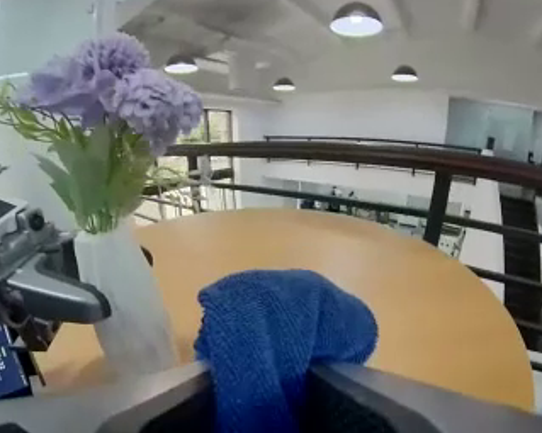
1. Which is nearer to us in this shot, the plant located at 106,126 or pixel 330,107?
plant located at 106,126
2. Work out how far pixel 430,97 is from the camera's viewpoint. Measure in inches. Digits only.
204.1
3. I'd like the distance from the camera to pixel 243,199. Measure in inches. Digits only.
302.4
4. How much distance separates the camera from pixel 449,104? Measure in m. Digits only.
5.168
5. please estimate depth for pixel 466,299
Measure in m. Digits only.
0.414
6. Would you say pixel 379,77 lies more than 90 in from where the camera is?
yes
